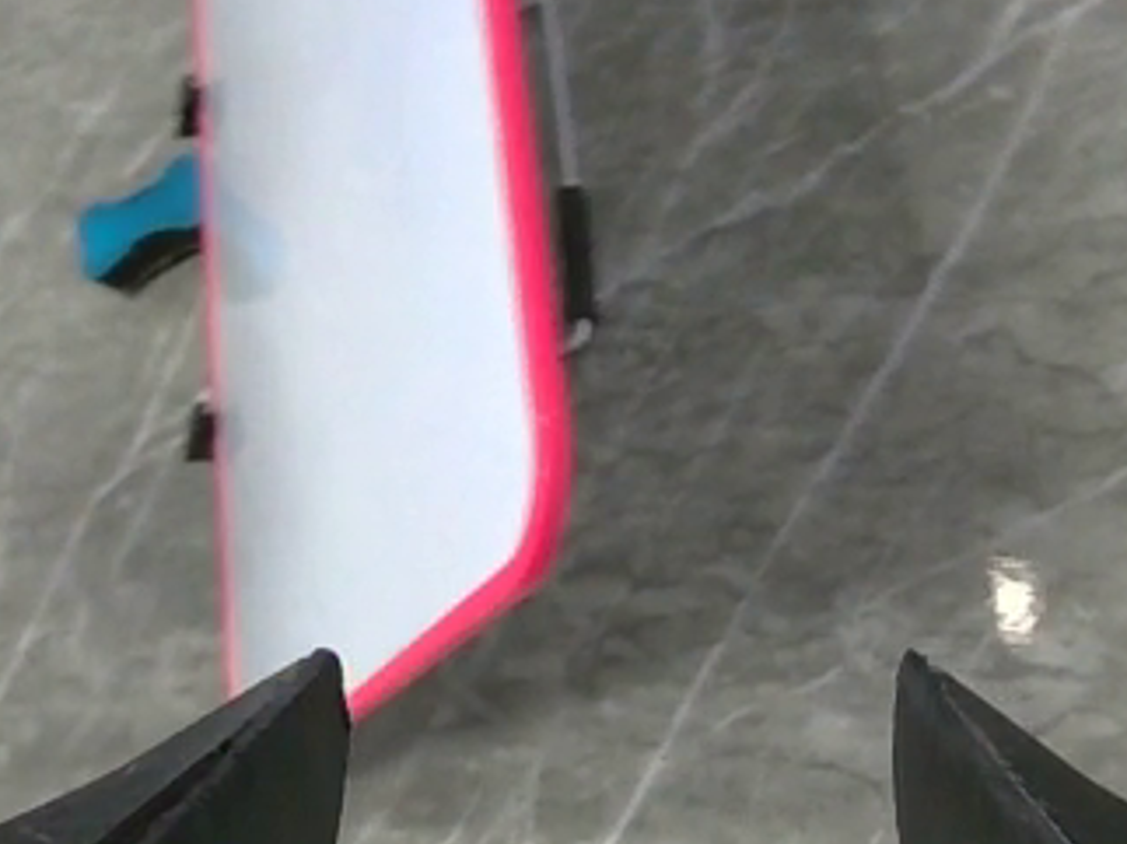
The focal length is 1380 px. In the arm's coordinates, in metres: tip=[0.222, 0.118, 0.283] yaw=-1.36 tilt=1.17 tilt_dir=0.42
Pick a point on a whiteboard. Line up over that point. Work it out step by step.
Whiteboard: pixel (379, 267)
Going straight down, the gripper lands at: (1081, 800)
Offset right in the picture ≈ -0.130 m
Offset up in the picture ≈ 0.124 m
Picture right, in the arm's axes = (cos(yaw), sin(yaw)) = (cos(-1.36), sin(-1.36)) = (0.209, -0.978)
Picture up, in the arm's axes = (-sin(yaw), cos(yaw)) = (0.978, 0.209)
Move = offset right × picture right + offset up × picture up = -0.130 × (0.209, -0.978) + 0.124 × (0.978, 0.209) = (0.094, 0.153) m
Target = tip + move = (0.222, 0.118) + (0.094, 0.153) = (0.316, 0.271) m
Distance to move = √(0.094² + 0.153²) = 0.180 m
Lined up before moving (within 0.02 m)? 0.180 ≥ 0.02, so no
